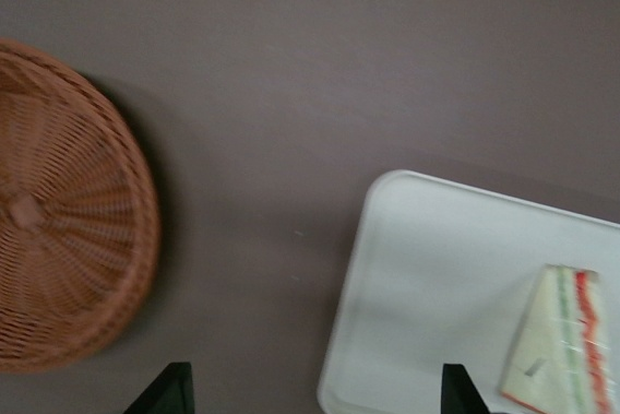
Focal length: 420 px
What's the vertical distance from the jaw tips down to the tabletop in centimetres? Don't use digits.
twenty-five centimetres
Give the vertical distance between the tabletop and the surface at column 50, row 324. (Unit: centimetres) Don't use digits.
two centimetres
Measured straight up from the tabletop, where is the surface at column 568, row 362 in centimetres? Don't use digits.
five centimetres
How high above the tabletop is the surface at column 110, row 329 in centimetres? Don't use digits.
five centimetres
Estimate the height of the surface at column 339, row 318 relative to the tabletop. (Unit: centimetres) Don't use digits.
zero centimetres
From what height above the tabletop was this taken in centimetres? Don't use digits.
forty centimetres
